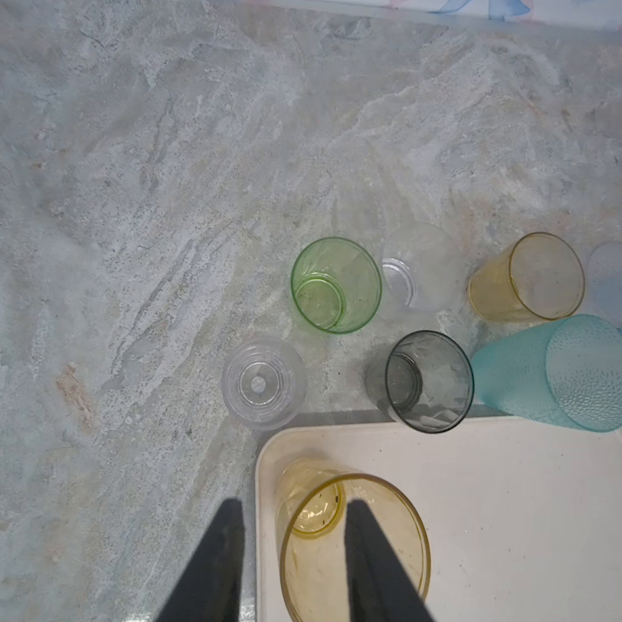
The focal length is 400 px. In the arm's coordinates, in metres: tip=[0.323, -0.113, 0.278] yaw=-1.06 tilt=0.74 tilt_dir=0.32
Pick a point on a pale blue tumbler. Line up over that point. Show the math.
Pale blue tumbler: pixel (559, 374)
Spot straight below the gripper: (251, 431)
Error right in the image ≈ 0.214 m
Error up in the image ≈ 0.040 m
Image right, in the arm's axes = (cos(yaw), sin(yaw)) = (cos(-1.06), sin(-1.06)) = (0.489, -0.872)
Image up, in the arm's axes = (-sin(yaw), cos(yaw)) = (0.872, 0.489)
Move = error right × image right + error up × image up = 0.214 × (0.489, -0.872) + 0.040 × (0.872, 0.489) = (0.140, -0.167) m
New position = tip + move = (0.323, -0.113) + (0.140, -0.167) = (0.463, -0.280) m
Length of the move = √(0.140² + (-0.167)²) = 0.218 m
Lined up before the move (within 0.02 m)? 0.218 ≥ 0.02, so no
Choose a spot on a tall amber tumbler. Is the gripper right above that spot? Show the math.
Tall amber tumbler: pixel (528, 286)
Spot straight below the gripper: (251, 431)
Error right in the image ≈ 0.229 m
Error up in the image ≈ 0.111 m
Image right, in the arm's axes = (cos(yaw), sin(yaw)) = (cos(-1.06), sin(-1.06)) = (0.489, -0.872)
Image up, in the arm's axes = (-sin(yaw), cos(yaw)) = (0.872, 0.489)
Move = error right × image right + error up × image up = 0.229 × (0.489, -0.872) + 0.111 × (0.872, 0.489) = (0.209, -0.145) m
New position = tip + move = (0.323, -0.113) + (0.209, -0.145) = (0.532, -0.258) m
Length of the move = √(0.209² + (-0.145)²) = 0.254 m
Lined up (within 0.02 m)? 0.254 ≥ 0.02, so no
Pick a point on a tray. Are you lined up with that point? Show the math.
Tray: pixel (528, 496)
Spot straight below the gripper: (251, 431)
Error right in the image ≈ 0.260 m
Error up in the image ≈ -0.058 m
Image right, in the arm's axes = (cos(yaw), sin(yaw)) = (cos(-1.06), sin(-1.06)) = (0.489, -0.872)
Image up, in the arm's axes = (-sin(yaw), cos(yaw)) = (0.872, 0.489)
Move = error right × image right + error up × image up = 0.260 × (0.489, -0.872) + (-0.058) × (0.872, 0.489) = (0.077, -0.255) m
New position = tip + move = (0.323, -0.113) + (0.077, -0.255) = (0.400, -0.368) m
Length of the move = √(0.077² + (-0.255)²) = 0.266 m
Lined up (within 0.02 m)? 0.266 ≥ 0.02, so no
